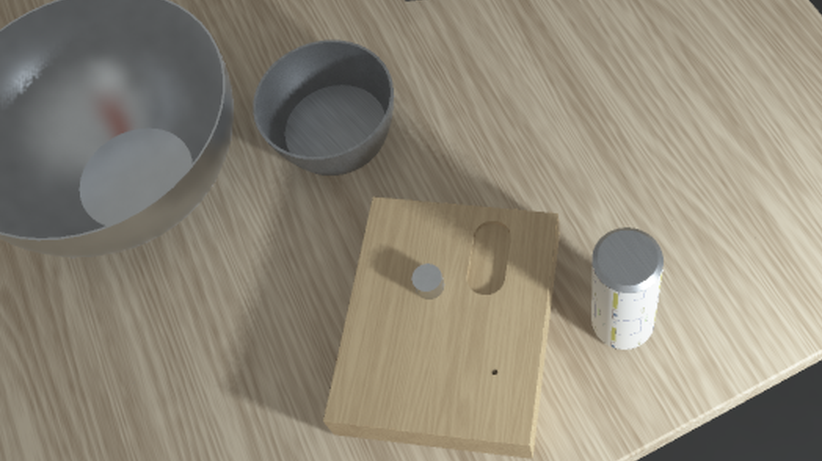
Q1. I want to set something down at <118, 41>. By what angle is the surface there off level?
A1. 65 degrees

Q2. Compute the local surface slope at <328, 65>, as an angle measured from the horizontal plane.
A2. 75 degrees

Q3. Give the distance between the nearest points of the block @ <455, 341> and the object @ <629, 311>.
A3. 0.036 meters

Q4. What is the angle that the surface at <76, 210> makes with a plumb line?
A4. 50 degrees

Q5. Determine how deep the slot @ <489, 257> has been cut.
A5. 0.006 meters

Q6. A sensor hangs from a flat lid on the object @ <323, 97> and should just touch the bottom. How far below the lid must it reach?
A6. 0.053 meters

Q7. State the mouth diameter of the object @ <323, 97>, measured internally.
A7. 0.125 meters

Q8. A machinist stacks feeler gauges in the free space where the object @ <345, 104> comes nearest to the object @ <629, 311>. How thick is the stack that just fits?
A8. 0.240 meters

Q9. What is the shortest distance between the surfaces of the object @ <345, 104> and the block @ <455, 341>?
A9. 0.043 meters

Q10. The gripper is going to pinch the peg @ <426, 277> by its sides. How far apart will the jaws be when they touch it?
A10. 0.025 meters

